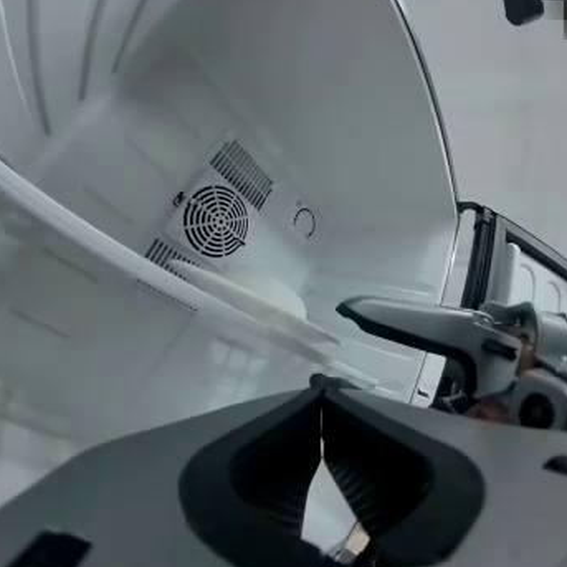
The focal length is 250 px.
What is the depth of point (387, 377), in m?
0.260
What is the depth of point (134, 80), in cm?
17.4
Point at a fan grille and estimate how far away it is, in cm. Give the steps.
Location: (215, 214)
Edges: (216, 185), (216, 257)
Apparent span = 257 - 185 = 72 px
Real span ≈ 8.2 cm
Distance = focal length * real span / apparent span = 250 * 8.2 / 72 = 28.5 cm
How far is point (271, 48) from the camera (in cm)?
18.6
